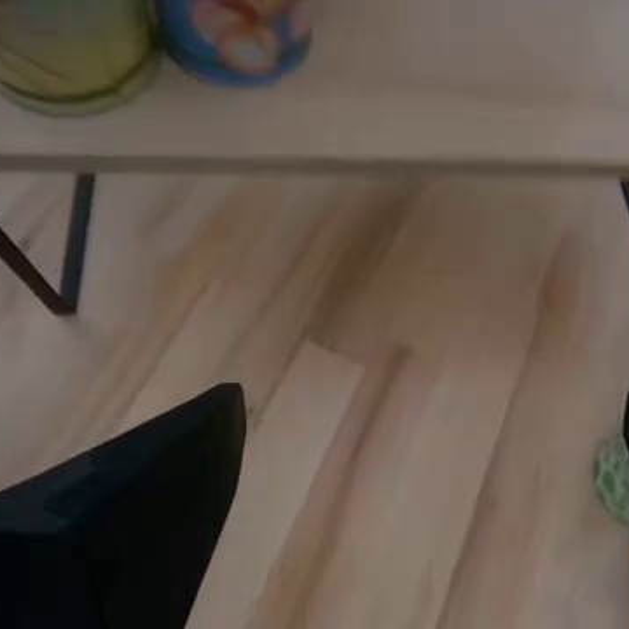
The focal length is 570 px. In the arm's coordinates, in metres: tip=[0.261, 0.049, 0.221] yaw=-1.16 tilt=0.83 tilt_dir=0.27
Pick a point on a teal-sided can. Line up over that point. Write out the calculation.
Teal-sided can: pixel (236, 41)
Where the gripper would land: (356, 542)
Offset right in the picture ≈ -0.067 m
Offset up in the picture ≈ 0.166 m
Picture right, in the arm's axes = (cos(yaw), sin(yaw)) = (cos(-1.16), sin(-1.16)) = (0.399, -0.917)
Picture up, in the arm's axes = (-sin(yaw), cos(yaw)) = (0.917, 0.399)
Move = offset right × picture right + offset up × picture up = -0.067 × (0.399, -0.917) + 0.166 × (0.917, 0.399) = (0.125, 0.128) m
Goal = tip + move = (0.261, 0.049) + (0.125, 0.128) = (0.386, 0.177) m
Distance to move = √(0.125² + 0.128²) = 0.179 m
Lined up already (within 0.02 m)? 0.179 ≥ 0.02, so no
